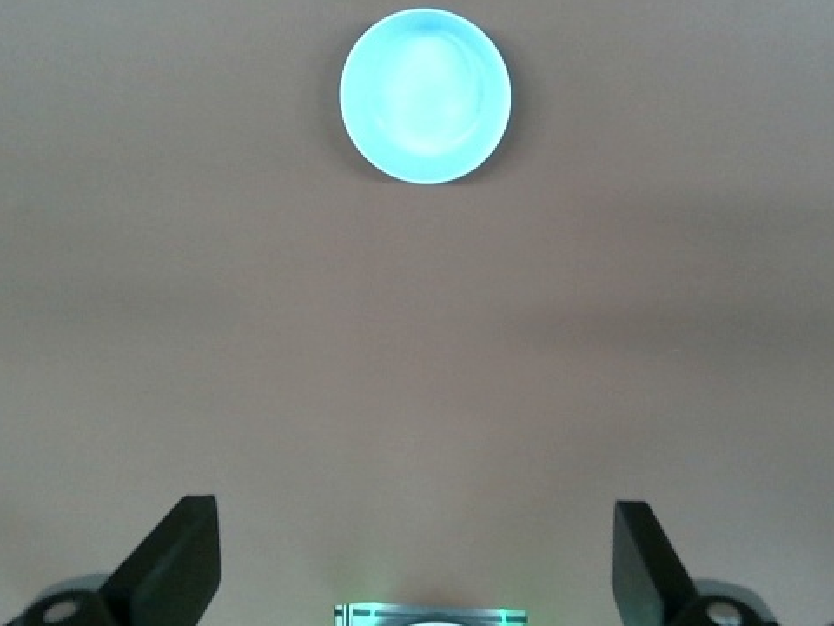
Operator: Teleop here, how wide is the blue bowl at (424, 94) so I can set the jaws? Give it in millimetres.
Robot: 120
